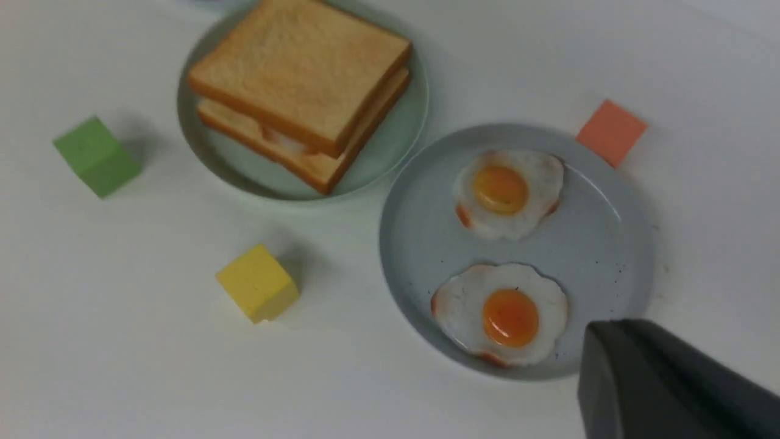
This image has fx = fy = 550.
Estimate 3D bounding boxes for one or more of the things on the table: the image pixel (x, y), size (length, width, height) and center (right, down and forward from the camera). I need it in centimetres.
yellow cube: [258, 284], [3.9, 3.4, 3.5], [-8.3, 4.6, 36.1] cm
green cube: [91, 150], [3.9, 3.5, 3.5], [-20.4, -4.1, 39.9] cm
gray plate: [598, 245], [18.2, 17.8, 1.6], [8.5, 1.5, 38.6] cm

